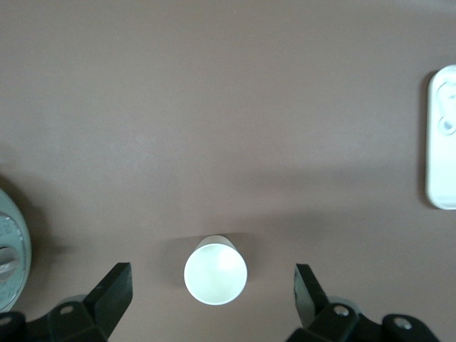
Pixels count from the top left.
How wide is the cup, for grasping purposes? 7.7 cm.
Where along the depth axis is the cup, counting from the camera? 33.5 cm.
